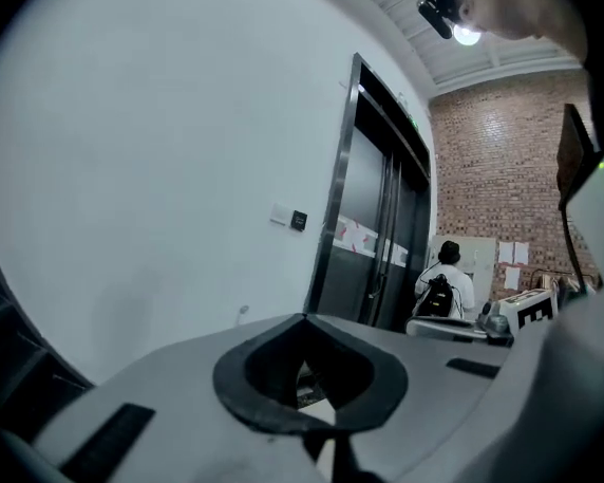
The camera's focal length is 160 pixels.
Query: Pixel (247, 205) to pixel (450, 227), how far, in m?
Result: 2.983
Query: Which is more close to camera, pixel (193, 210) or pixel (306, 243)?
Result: pixel (193, 210)
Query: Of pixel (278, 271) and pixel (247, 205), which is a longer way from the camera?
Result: pixel (278, 271)
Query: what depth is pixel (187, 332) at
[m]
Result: 0.480
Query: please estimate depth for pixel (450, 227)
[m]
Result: 2.033
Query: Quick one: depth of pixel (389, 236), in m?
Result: 1.540
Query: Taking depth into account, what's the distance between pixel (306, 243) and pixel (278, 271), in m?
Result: 0.202
